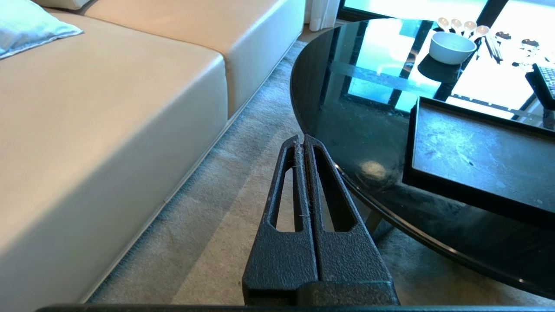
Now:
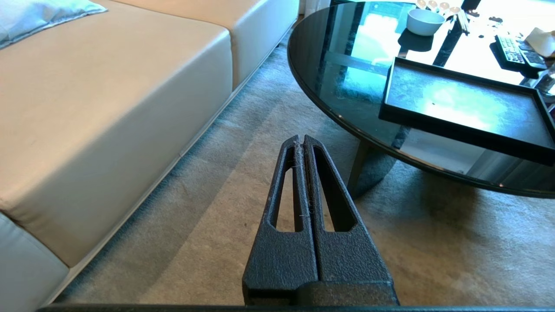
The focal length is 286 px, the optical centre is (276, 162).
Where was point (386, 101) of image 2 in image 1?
[413, 163]
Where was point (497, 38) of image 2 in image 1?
[536, 68]
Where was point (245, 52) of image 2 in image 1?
[243, 76]
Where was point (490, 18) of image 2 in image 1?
[523, 41]
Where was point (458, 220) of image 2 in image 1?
[486, 278]
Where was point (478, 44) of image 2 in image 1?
[511, 74]
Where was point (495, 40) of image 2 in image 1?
[533, 69]
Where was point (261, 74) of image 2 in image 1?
[261, 93]
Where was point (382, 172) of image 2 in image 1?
hidden
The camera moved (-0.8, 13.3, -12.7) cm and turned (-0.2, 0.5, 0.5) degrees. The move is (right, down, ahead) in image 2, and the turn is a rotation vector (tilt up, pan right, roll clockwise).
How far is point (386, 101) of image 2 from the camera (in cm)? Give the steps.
In image 1: (413, 163)
Lens distortion: small
With the camera's turn undone = (413, 163) rotated by (0.2, -0.5, -0.5) degrees = (410, 161)
Disparity in y = 161 - 101 = 60 px
Pixels from centre = 161 - 162 = -1 px
Depth = (focal length * move down - pixels from centre * move ahead) / disparity = (286 * 13.3 - (-1) * (-12.7)) / 60 = (3803.8 - 12.7) / 60 = 3791.1 / 60 = 63.2 cm
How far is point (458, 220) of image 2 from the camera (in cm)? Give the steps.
In image 1: (486, 278)
Lens distortion: small
With the camera's turn undone = (486, 278) rotated by (0.2, -0.5, -0.5) degrees = (483, 274)
Disparity in y = 274 - 220 = 54 px
Pixels from centre = 274 - 162 = 112 px
Depth = (focal length * move down - pixels from centre * move ahead) / disparity = (286 * 13.3 - 112 * (-12.7)) / 54 = (3803.8 - (-1422.4)) / 54 = 5226.2 / 54 = 96.8 cm
